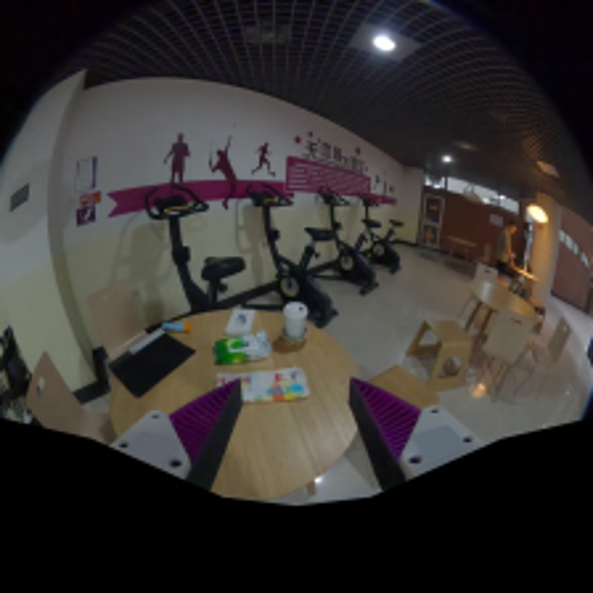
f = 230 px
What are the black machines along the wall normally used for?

They are exercise bikes, used for indoor cycling workouts.

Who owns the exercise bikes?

Can't tell from the photo.

How much farther off is the spot at pixel 398,183 than the round counter at 266,438, in feet? Answer in a sentence.

It's 18.5 ft farther away.

The spot at pixel 424,260 further away than the spot at pixel 348,292? Write 1 for yes and 0 for no.

1

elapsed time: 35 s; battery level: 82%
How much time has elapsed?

The elapsed time is 35 s.

How far off is the round counter at 266,438 from the spot at pixel 138,138, in feet? Answer in a sentence.

That's roughly 7.7 ft.

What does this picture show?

A gripper with purple-lined fingers reaches over a round wooden table holding a white cup, a green and white packet and other items, with a row of exercise bikes along a decorated wall behind it.

distance camera the spot at pixel 398,131
Report lengths in feet. Answer in a sentence.

It's about 9.8 ft away.

